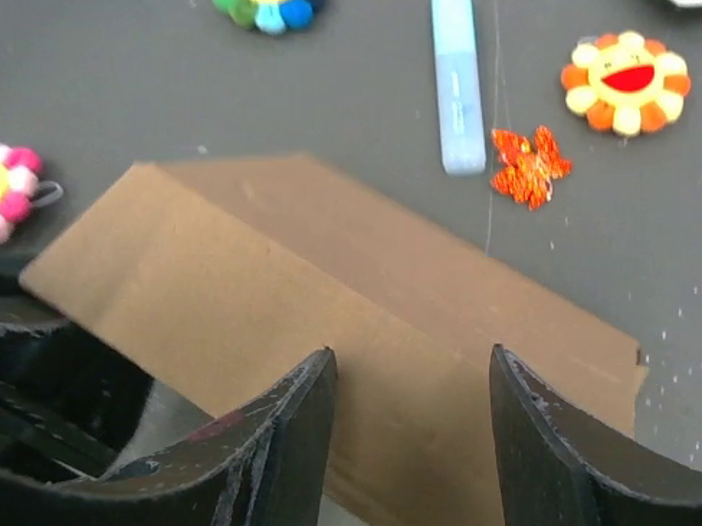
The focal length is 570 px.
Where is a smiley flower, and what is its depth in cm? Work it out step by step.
Pixel: (623, 82)
Opposite edges: (565, 96), (687, 71)
Size in the image = sqrt((687 - 565)**2 + (96 - 71)**2) = 125 px
Physical size ~ 6.7 cm
Depth = focal length * physical size / size in the image = 570 * 6.7 / 125 = 30.6 cm
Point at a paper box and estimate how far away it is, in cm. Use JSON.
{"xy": [217, 269], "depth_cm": 16.5}
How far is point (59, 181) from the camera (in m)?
0.310
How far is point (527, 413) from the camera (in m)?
0.102
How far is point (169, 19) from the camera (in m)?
0.345
